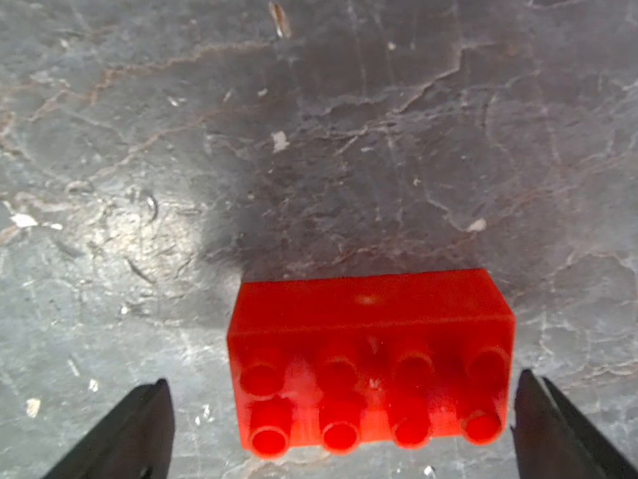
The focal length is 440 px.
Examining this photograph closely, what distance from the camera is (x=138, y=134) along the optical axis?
0.098 meters

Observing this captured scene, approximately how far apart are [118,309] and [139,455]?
0.037m

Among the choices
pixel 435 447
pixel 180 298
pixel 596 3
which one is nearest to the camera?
pixel 596 3

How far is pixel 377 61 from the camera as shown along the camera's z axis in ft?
0.298

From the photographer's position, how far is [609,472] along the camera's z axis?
73mm

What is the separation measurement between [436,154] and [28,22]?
0.301ft

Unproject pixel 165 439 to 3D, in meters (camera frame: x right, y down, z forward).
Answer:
(-0.034, 0.041, 0.107)

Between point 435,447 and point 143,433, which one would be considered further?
point 435,447

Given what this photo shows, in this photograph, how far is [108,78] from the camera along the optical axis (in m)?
0.093

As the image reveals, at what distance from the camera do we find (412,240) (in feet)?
0.361

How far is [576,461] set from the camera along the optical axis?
81 millimetres

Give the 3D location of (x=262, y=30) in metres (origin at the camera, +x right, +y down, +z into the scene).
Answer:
(-0.012, -0.042, 0.088)

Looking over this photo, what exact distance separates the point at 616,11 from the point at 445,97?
40 millimetres

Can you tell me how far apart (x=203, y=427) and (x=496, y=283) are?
9.2 centimetres

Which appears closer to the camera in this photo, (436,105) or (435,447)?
(436,105)

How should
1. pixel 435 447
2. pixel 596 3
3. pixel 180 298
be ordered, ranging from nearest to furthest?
pixel 596 3, pixel 180 298, pixel 435 447

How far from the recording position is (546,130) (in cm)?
9.8

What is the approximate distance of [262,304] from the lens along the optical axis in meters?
0.107

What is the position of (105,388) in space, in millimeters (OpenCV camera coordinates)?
(-59, 37, 130)

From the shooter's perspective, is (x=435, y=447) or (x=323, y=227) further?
(x=435, y=447)

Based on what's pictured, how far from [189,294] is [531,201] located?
0.089 meters

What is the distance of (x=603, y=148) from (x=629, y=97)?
0.012 m

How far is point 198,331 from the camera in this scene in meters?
0.122
